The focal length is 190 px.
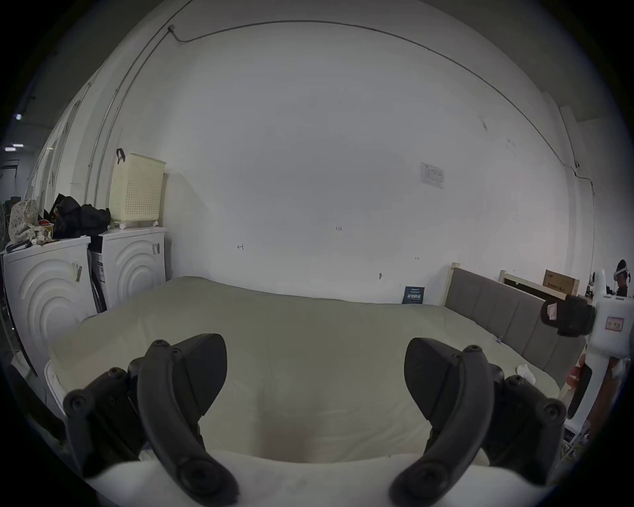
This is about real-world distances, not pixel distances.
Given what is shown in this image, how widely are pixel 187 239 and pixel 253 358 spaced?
109.8 centimetres

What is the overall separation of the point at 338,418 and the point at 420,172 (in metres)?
1.481

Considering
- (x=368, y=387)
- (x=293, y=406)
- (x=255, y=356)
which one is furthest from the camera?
(x=255, y=356)

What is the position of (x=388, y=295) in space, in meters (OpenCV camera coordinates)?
(0.517, 0.300, 1.284)

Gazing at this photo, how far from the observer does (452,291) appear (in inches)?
45.00

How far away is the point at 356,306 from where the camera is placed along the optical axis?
3.718ft

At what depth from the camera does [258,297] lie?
1.063 m

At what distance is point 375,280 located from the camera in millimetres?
1264

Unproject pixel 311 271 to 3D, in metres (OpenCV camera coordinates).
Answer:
(-0.037, 0.114, 1.241)

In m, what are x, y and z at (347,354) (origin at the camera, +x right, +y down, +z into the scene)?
(0.115, 0.380, 0.637)

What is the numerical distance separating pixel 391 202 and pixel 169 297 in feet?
4.854

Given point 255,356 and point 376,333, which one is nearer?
point 255,356

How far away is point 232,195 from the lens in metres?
1.158

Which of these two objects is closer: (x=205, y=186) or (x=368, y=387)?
(x=368, y=387)

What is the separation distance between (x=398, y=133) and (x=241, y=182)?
3.893 ft

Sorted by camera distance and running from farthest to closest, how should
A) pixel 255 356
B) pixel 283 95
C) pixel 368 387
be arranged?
pixel 283 95 > pixel 255 356 > pixel 368 387

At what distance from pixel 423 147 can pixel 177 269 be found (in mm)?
2141

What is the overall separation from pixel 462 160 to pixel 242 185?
1762mm

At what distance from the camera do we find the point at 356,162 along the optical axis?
45.17 inches

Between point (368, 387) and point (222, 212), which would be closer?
point (368, 387)

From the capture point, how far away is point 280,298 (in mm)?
1117

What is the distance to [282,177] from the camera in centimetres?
115.0

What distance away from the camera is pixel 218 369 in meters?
0.079
